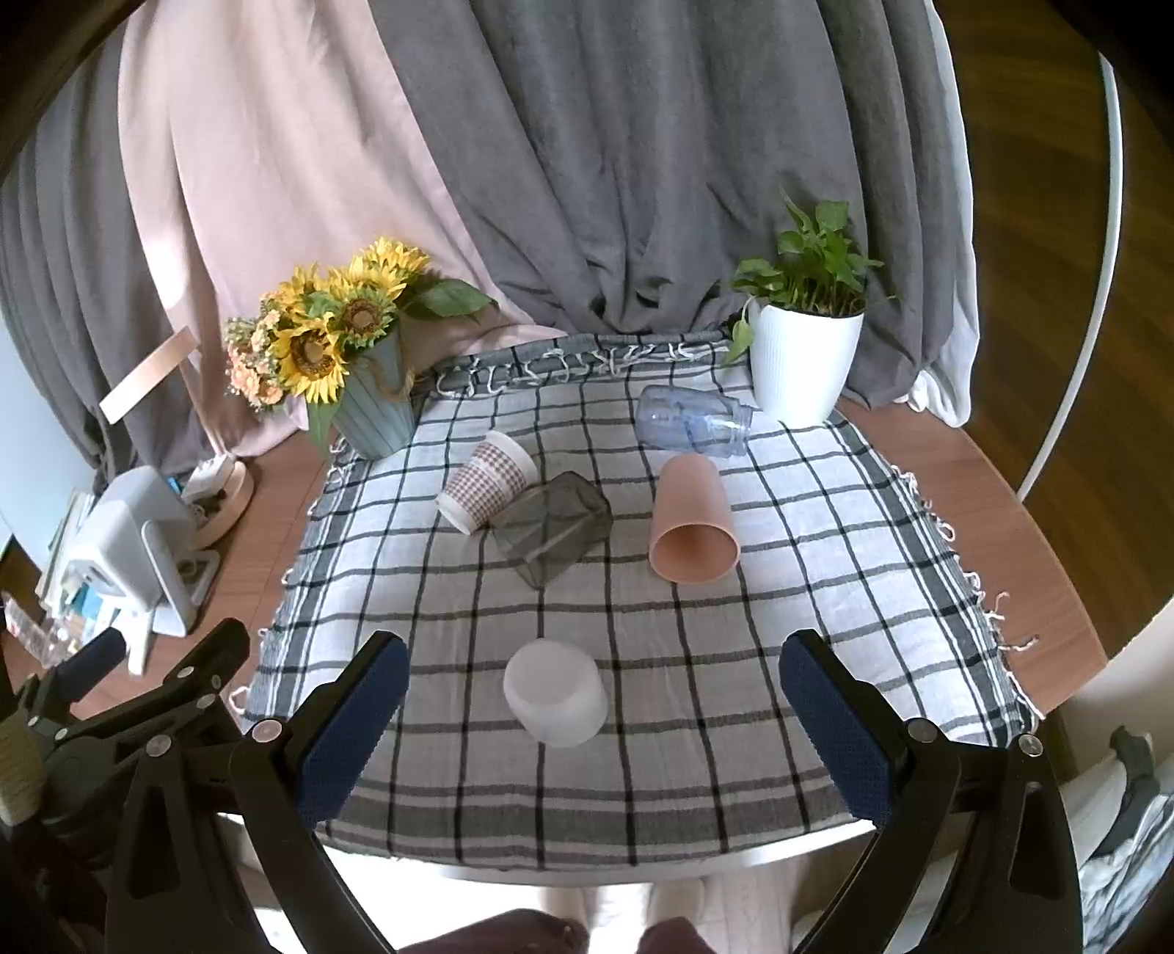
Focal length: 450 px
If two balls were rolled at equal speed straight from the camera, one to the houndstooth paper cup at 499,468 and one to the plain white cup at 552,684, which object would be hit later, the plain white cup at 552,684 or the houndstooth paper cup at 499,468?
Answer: the houndstooth paper cup
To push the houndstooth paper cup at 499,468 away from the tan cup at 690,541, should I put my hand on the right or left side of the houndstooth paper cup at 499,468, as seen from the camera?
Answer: right
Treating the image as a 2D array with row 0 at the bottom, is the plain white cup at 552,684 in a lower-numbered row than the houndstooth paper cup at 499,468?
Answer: yes
